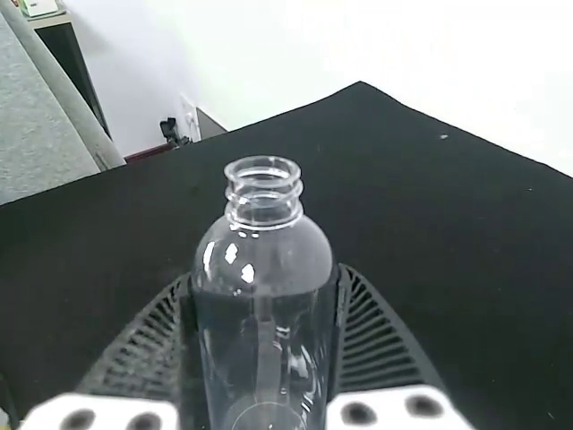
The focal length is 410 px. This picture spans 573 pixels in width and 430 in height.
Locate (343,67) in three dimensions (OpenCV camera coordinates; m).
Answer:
(0.086, -0.197, 0.563)

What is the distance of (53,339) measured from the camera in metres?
0.292

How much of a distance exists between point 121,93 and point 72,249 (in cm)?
107.1

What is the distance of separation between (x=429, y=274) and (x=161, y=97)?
48.00 inches

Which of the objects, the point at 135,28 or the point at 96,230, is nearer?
the point at 96,230

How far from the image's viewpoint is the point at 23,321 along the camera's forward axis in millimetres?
308

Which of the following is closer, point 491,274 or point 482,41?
point 491,274

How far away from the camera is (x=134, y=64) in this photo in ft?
4.104

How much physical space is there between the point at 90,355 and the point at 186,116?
1031 mm

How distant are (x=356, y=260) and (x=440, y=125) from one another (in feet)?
0.687

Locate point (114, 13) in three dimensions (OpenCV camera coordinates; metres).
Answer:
(-0.478, -0.560, 1.166)

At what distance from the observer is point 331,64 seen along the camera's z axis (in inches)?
22.96

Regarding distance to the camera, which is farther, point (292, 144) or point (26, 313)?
point (292, 144)

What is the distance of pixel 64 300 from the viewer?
318mm

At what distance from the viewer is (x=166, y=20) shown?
41.98 inches

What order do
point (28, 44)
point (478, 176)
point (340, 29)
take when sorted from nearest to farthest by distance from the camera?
point (478, 176)
point (28, 44)
point (340, 29)

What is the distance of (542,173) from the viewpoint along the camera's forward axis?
1.167 ft

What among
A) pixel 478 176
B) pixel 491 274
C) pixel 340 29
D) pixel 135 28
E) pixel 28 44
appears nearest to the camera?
pixel 491 274

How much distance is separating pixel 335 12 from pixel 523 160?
0.305 m

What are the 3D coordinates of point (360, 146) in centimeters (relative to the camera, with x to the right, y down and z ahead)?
(8.2, -6.6, 42.2)

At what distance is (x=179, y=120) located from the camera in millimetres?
1299

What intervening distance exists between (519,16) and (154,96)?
1169 mm

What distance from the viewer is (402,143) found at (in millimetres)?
416
